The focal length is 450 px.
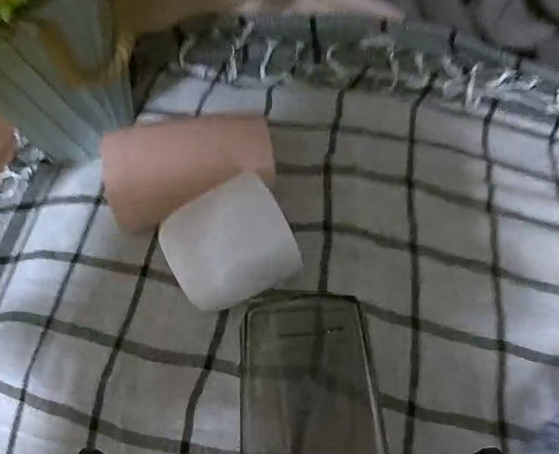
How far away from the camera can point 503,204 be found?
299 mm

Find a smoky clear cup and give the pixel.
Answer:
(308,395)

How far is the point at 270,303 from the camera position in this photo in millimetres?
269

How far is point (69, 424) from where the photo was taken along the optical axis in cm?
23.2

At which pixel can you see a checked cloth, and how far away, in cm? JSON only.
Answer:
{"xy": [149, 421], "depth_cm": 23.0}

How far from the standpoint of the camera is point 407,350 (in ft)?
0.798

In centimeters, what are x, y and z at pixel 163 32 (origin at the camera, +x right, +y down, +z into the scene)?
(-11.2, -19.8, 40.5)

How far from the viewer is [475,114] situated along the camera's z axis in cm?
35.4

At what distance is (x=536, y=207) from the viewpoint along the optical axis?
0.297 metres

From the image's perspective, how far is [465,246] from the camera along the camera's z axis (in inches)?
11.06

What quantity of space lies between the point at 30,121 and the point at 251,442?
287mm

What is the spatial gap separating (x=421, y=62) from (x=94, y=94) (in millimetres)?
268

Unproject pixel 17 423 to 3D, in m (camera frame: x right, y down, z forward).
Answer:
(-0.173, 0.117, 0.234)

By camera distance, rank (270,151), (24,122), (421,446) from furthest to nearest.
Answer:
(24,122)
(270,151)
(421,446)

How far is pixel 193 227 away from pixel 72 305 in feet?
0.389

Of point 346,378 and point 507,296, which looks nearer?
point 346,378

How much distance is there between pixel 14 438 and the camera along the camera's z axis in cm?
22.8

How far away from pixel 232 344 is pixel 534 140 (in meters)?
0.301

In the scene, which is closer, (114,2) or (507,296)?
(507,296)
